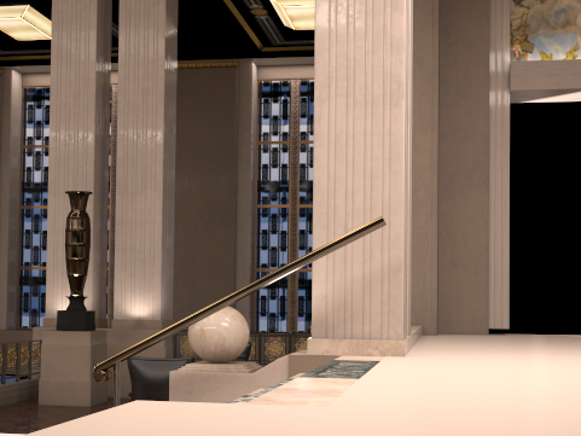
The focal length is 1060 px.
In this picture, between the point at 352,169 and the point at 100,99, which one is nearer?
the point at 352,169

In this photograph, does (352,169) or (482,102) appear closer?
(352,169)

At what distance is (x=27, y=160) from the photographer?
23235 millimetres

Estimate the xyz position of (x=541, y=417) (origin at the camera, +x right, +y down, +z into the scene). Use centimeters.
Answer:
(90, 72, 386)

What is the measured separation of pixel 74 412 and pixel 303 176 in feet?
34.7

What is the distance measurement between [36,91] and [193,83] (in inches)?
149

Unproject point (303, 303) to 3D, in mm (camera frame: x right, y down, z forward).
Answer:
(269, 1785, 22098)

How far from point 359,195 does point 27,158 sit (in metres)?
16.3

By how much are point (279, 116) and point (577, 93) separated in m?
8.85

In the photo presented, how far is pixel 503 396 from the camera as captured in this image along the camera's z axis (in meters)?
4.70

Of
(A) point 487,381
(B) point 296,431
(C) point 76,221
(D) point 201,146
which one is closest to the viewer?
(B) point 296,431

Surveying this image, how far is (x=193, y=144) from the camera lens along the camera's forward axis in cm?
2203

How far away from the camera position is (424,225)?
13838mm

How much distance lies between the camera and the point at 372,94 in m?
8.27

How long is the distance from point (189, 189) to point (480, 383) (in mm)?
16842

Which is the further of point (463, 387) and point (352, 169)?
point (352, 169)

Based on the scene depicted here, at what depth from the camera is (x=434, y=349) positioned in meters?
9.45

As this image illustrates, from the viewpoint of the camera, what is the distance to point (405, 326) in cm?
846

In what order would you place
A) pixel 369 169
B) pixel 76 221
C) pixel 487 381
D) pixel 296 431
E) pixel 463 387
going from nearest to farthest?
1. pixel 296 431
2. pixel 463 387
3. pixel 487 381
4. pixel 369 169
5. pixel 76 221

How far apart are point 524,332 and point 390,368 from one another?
15507 millimetres

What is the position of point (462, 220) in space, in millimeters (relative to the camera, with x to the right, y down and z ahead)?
(2299, 38, 14483)

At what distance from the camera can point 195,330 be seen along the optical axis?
8526mm

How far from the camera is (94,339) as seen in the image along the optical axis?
44.7ft
